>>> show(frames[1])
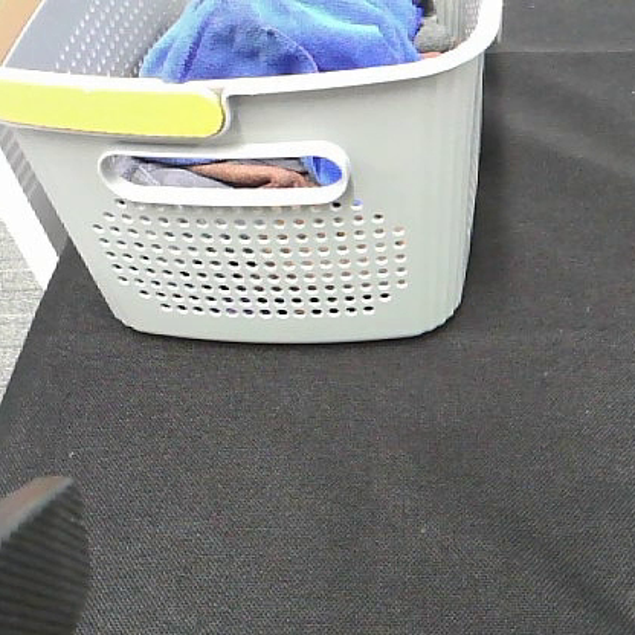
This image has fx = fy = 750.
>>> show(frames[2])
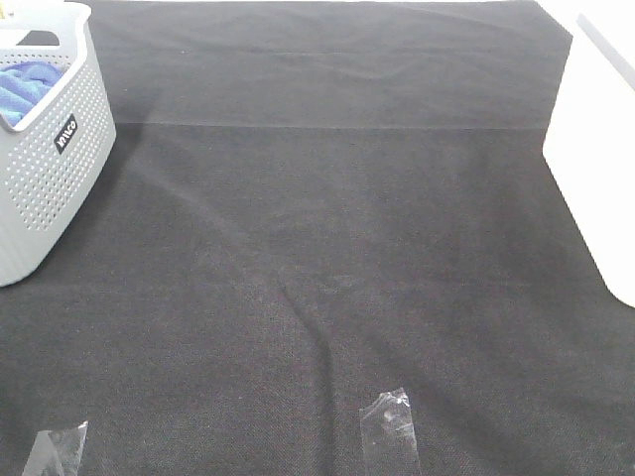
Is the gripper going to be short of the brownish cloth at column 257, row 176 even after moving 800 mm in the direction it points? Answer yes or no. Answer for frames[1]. no
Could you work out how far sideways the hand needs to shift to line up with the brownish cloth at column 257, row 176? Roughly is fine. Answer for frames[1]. Roughly 78 mm to the left for the brownish cloth at column 257, row 176.
